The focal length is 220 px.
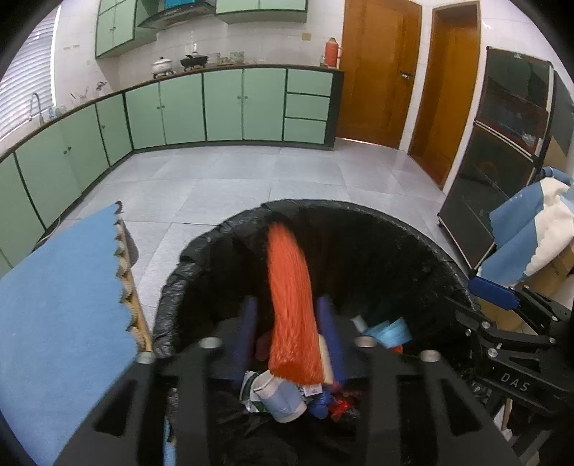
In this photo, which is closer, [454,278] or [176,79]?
[454,278]

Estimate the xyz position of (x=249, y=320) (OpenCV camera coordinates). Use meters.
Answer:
(-0.018, 0.037, 0.102)

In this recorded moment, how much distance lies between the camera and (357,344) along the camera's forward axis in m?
0.079

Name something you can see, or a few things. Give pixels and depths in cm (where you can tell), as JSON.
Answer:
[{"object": "black bag", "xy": [359, 212], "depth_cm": 27.8}, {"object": "blue-white cloth", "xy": [535, 233]}, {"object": "orange foam net", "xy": [292, 305]}, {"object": "black cabinet", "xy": [495, 161]}, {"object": "blue mat", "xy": [61, 305]}]

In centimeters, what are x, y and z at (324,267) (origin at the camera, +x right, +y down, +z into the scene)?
(5.6, 3.4, 32.3)

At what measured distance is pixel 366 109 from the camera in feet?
6.409

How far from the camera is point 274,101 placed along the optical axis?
1544 mm

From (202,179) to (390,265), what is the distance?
1.385 meters

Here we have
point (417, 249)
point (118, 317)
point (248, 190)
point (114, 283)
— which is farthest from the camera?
point (248, 190)

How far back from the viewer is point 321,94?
147.6cm

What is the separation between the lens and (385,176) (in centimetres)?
156.8

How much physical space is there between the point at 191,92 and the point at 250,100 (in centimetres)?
55.6

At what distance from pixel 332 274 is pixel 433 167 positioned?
2.270 m

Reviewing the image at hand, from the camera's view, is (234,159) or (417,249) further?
(234,159)

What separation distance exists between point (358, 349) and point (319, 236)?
0.227 meters

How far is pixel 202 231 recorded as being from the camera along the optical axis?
3.283ft

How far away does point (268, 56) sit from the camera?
62.80 inches

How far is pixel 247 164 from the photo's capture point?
5.084 ft
